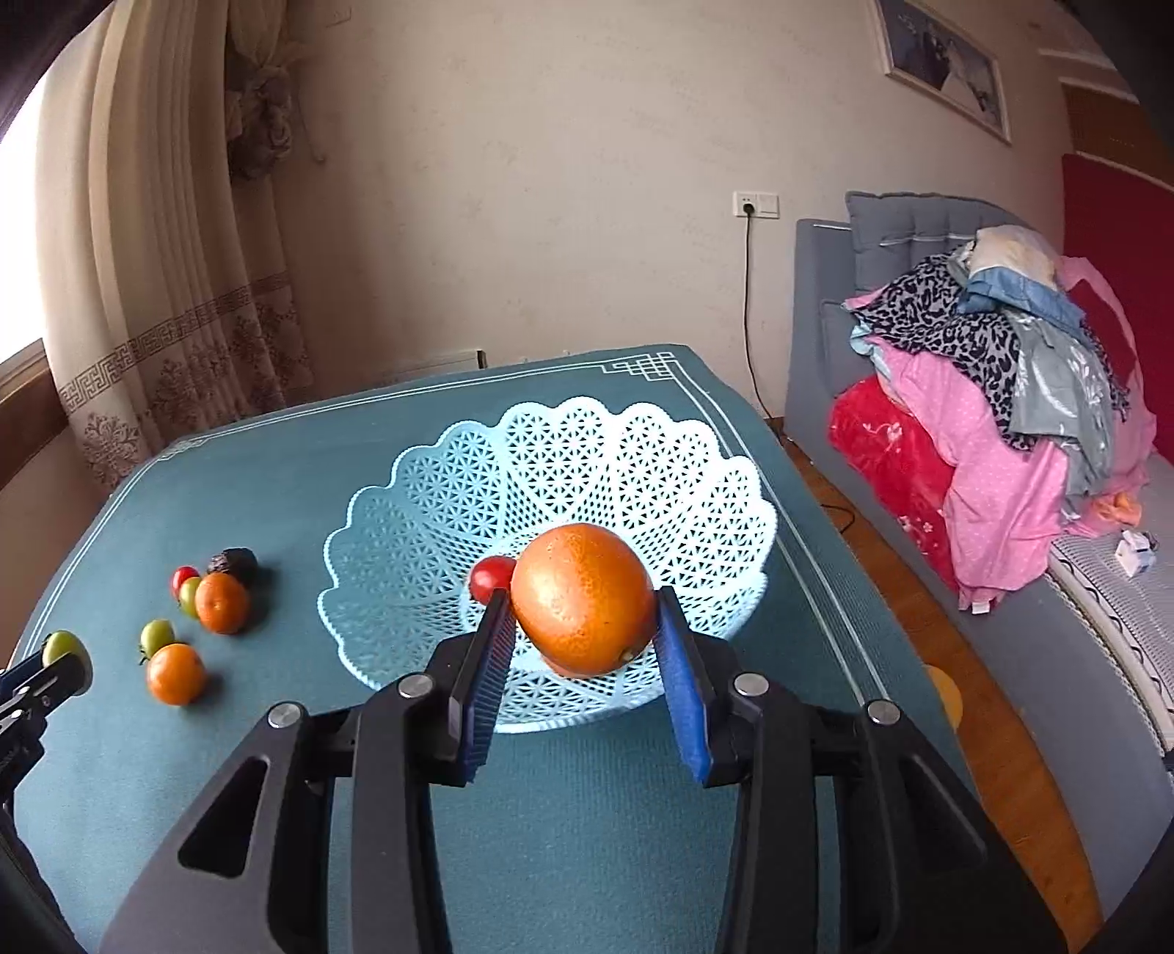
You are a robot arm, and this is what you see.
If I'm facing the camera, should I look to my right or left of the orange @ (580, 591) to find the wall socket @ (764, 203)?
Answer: Left
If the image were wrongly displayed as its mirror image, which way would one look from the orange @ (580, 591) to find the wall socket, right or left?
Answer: Left
